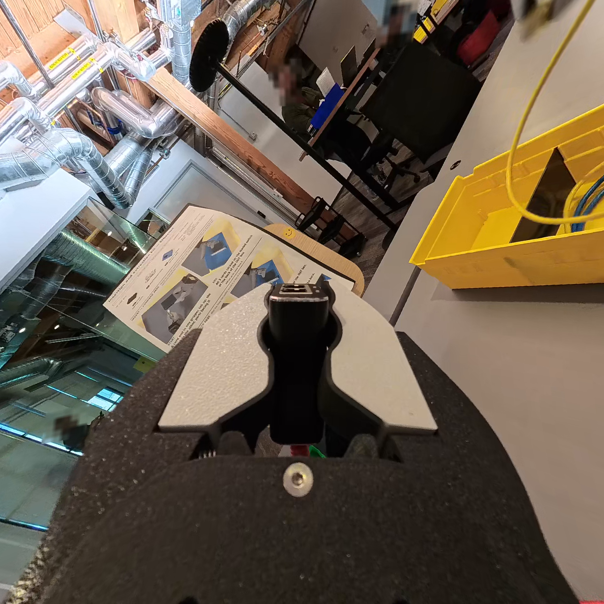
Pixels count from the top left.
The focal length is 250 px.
1. Looking at this photo, what's the depth of the small black switch seen at 296,353?
Options: 65 mm | 95 mm
95 mm
2. What is the depth value of the instruction sheet seen at 196,281?
Options: 475 mm | 886 mm
475 mm
3. camera to the desk seen at 340,104 distance pls
Options: 1997 mm | 949 mm
1997 mm
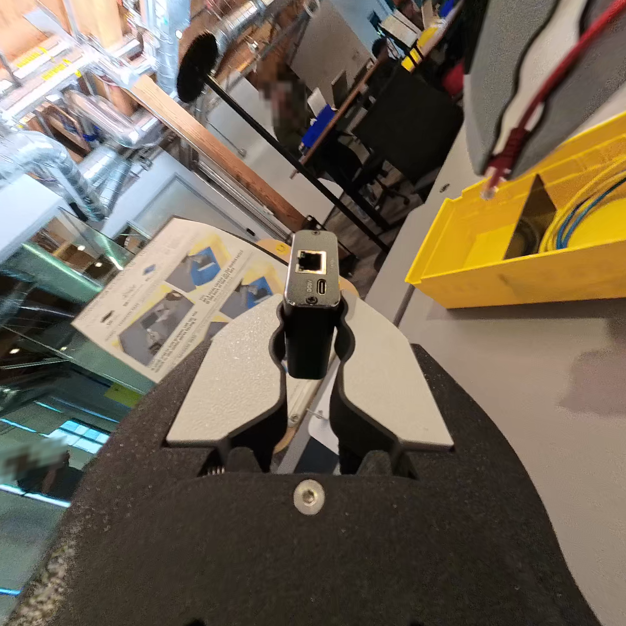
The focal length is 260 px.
4. Looking at this photo, what's the depth of the small black switch seen at 312,339?
Options: 115 mm | 246 mm
115 mm
5. What is the depth value of the yellow bin seen at 508,281?
Options: 194 mm | 349 mm | 108 mm | 627 mm
349 mm
6. camera to the grey table seen at 508,372 distance pls
Options: 344 mm | 738 mm
344 mm
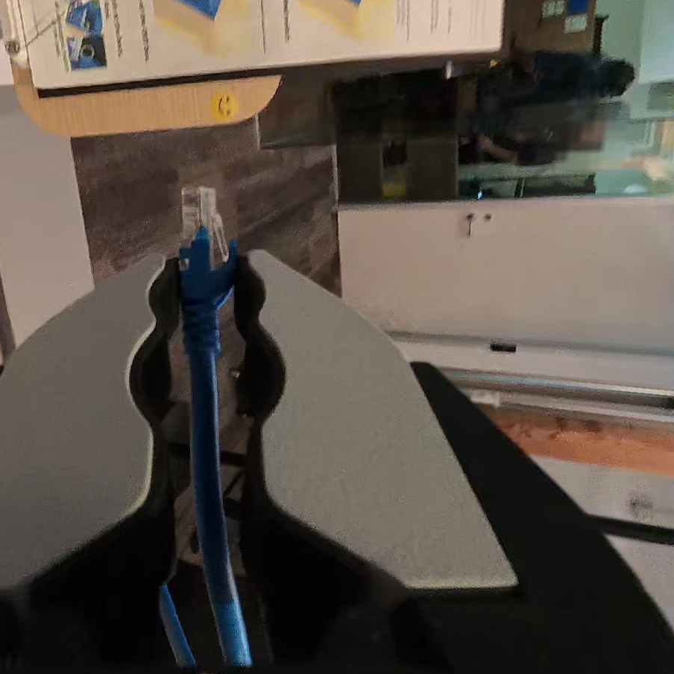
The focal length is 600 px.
7. Looking at this photo, what's the depth of the point at 184,518?
Options: 2493 mm | 1532 mm | 4055 mm | 942 mm
2493 mm
8. What is the depth value of the point at 316,209?
Options: 3903 mm | 2058 mm
3903 mm
9. camera to the point at 477,256 distance pls
Options: 2781 mm | 4210 mm
4210 mm
